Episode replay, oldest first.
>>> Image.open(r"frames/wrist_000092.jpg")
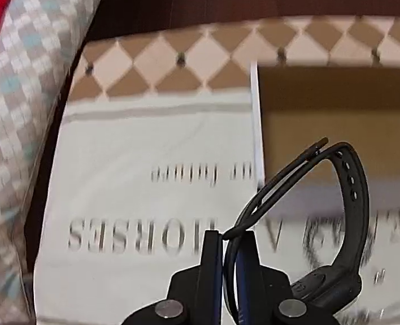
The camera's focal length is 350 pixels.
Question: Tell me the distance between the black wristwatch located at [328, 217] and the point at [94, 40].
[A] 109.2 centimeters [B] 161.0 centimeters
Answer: A

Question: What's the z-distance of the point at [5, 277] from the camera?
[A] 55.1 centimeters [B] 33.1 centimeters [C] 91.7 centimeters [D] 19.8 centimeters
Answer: B

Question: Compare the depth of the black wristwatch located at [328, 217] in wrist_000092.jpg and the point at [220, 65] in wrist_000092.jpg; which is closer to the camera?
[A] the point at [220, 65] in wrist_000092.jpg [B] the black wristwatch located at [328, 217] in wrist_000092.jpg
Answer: B

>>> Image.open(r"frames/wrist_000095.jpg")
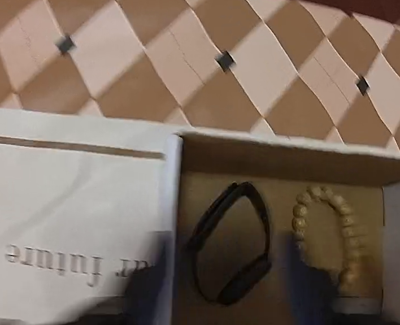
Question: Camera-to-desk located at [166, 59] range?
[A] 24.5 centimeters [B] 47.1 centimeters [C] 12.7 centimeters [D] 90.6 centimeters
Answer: A

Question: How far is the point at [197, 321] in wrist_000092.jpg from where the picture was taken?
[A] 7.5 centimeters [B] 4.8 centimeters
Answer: A

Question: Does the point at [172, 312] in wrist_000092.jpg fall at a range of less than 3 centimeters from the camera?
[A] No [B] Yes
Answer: A

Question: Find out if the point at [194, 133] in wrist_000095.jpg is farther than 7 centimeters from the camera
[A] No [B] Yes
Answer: B

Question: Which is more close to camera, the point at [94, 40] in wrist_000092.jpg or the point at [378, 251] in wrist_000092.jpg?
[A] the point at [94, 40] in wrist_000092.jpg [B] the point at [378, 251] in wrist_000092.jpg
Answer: B

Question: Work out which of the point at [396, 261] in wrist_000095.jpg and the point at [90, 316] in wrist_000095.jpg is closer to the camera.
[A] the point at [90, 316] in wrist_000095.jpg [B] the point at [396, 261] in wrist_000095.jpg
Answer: A

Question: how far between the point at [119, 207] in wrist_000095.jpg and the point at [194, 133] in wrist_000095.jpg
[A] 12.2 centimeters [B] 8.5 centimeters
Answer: B

